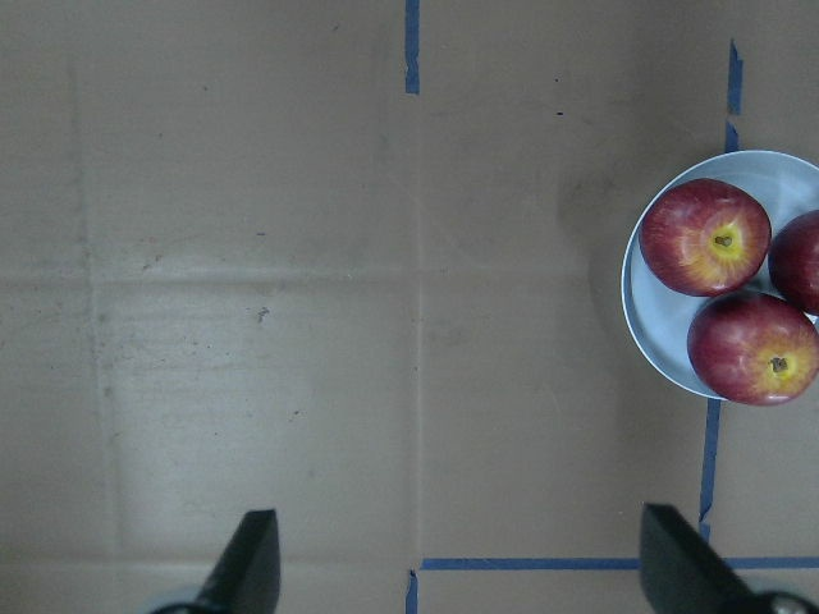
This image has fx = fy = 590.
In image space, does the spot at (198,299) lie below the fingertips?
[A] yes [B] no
[B]
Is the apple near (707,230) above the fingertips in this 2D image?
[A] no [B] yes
[B]
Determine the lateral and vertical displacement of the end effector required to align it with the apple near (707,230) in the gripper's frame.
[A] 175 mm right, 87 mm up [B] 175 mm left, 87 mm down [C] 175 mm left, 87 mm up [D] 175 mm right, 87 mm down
[A]
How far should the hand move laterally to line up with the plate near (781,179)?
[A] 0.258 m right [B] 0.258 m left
[A]
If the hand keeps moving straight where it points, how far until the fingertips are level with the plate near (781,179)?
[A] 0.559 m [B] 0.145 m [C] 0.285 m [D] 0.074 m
[C]
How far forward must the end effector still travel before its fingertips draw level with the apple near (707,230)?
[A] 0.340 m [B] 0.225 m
[B]
